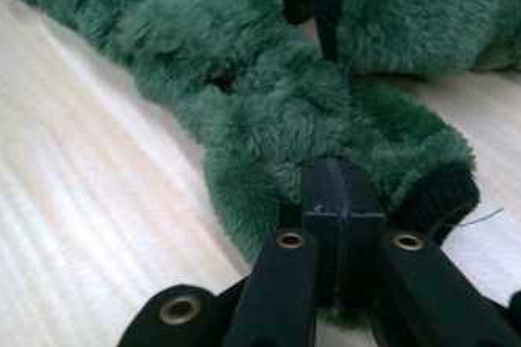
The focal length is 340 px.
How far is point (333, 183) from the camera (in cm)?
8.4
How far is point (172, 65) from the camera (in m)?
0.113
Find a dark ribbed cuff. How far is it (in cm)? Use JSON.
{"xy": [442, 196], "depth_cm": 8.2}
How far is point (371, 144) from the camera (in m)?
0.098
